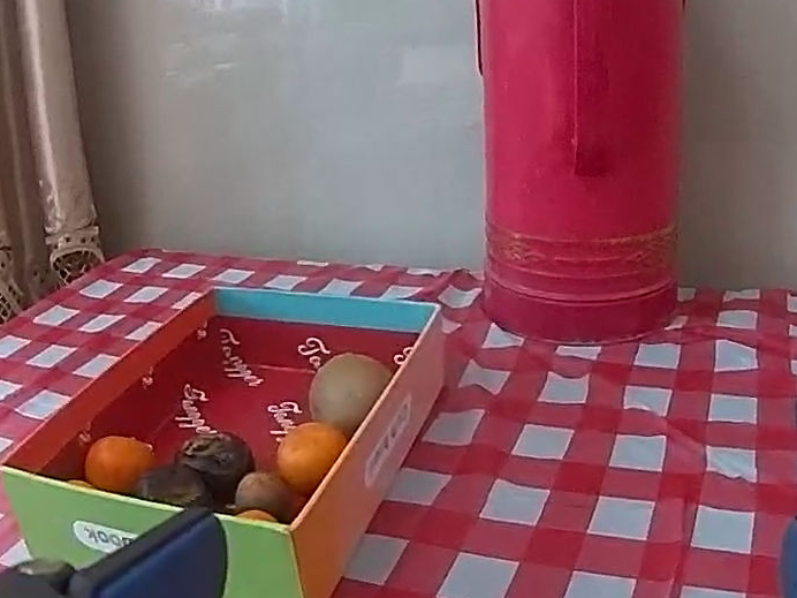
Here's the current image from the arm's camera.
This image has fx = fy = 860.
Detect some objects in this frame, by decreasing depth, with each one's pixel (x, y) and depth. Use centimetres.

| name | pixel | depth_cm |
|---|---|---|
| round beige fruit | [346, 390] | 46.6 |
| dark brown fruit | [222, 460] | 43.1 |
| orange fruit | [306, 453] | 42.7 |
| orange fruit | [114, 464] | 40.5 |
| dark brown fruit | [179, 485] | 40.4 |
| dark brown fruit | [266, 491] | 40.1 |

